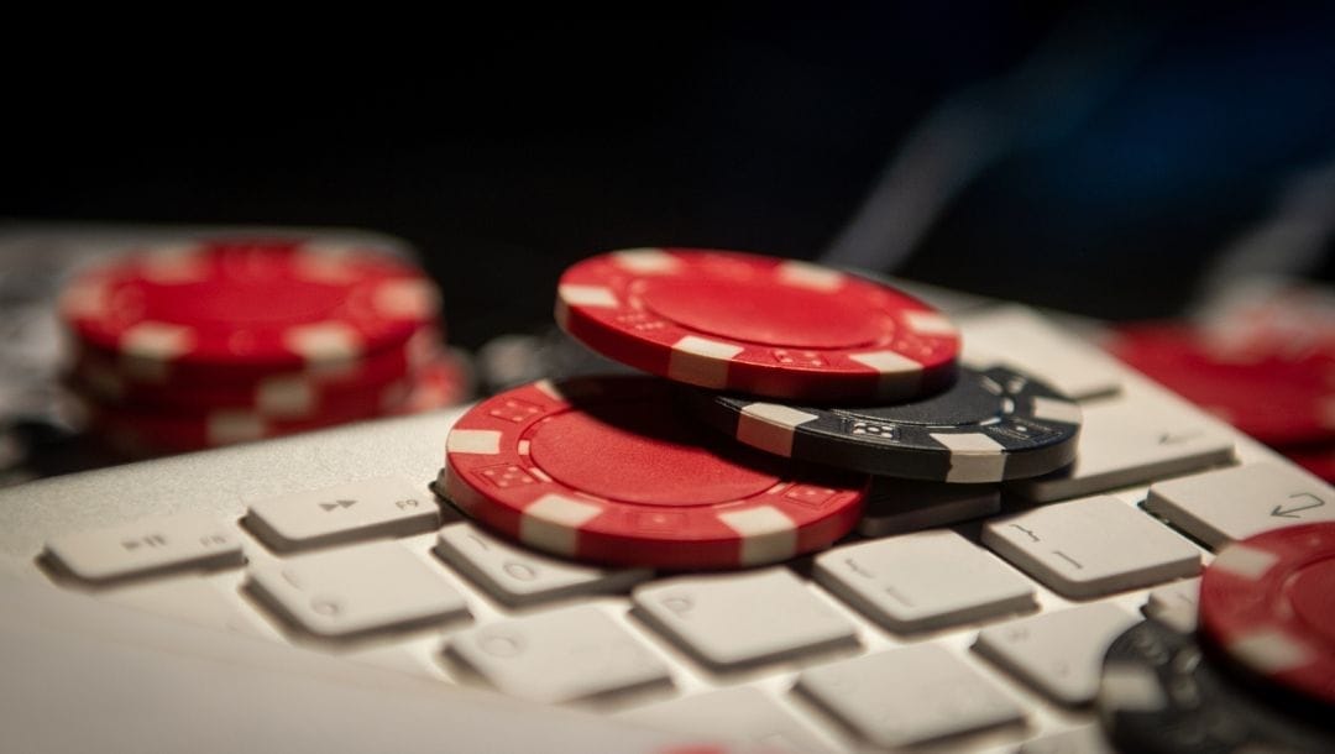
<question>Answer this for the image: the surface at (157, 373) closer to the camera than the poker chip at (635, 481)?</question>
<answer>no</answer>
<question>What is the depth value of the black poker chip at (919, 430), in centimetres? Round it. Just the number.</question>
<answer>22</answer>
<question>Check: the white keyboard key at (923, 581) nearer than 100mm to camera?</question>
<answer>no</answer>
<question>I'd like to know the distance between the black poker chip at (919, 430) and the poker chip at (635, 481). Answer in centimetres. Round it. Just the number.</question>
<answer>3</answer>
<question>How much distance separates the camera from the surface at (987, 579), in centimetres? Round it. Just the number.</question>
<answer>21</answer>
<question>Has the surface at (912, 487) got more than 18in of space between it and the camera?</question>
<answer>no</answer>
